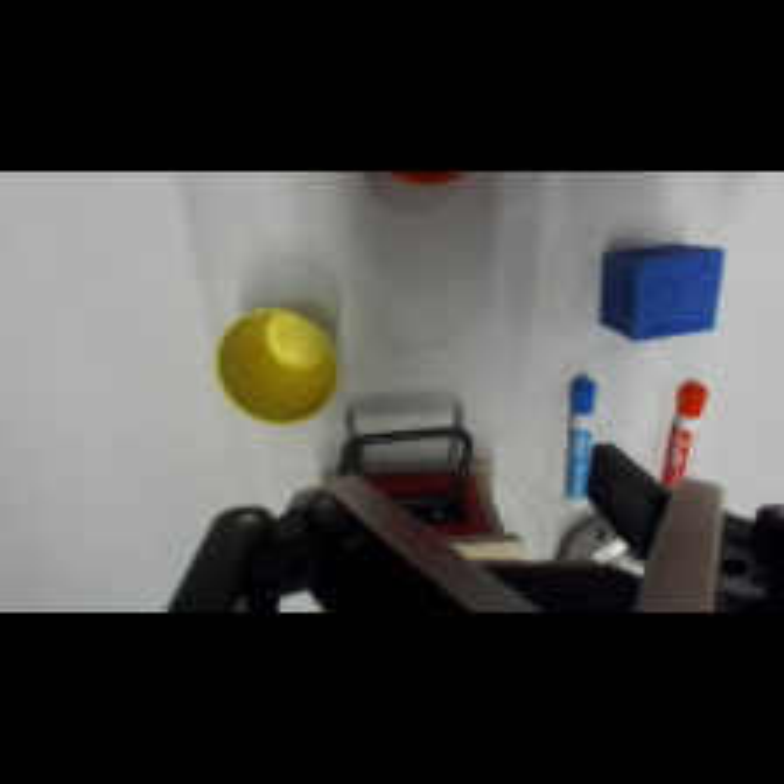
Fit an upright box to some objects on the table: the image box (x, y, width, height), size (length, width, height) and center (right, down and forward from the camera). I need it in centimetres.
1. blue cube: [602, 245, 122, 95], [6.1, 5.7, 5.3], [18.7, -7.3, 30.2] cm
2. yellow cup: [217, 308, 123, 119], [7.8, 6.0, 6.9], [-7.8, -2.0, 31.2] cm
3. red marker: [662, 382, 45, 108], [9.5, 1.9, 1.5], [24.9, 3.8, 36.3] cm

